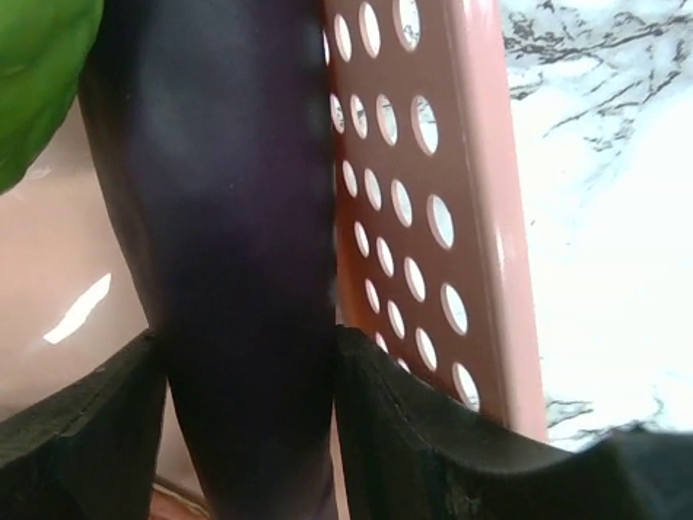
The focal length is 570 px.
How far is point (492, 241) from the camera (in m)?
0.071
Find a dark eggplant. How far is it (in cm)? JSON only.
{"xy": [204, 88], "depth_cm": 9.7}
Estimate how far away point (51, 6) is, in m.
0.066
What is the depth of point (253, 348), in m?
0.116
